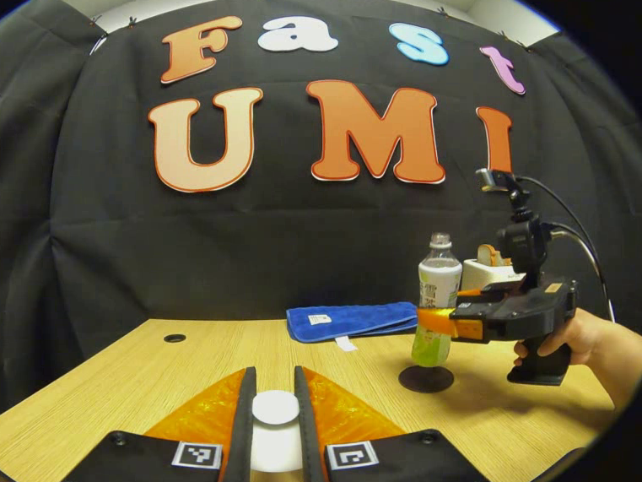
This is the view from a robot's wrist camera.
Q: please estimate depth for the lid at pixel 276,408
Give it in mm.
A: 96 mm
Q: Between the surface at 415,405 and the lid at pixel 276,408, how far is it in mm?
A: 321 mm
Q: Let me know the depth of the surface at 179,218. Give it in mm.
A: 627 mm
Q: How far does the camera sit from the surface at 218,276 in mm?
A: 669 mm
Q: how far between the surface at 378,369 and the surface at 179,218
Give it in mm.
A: 611 mm
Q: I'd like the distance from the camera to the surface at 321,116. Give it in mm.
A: 649 mm
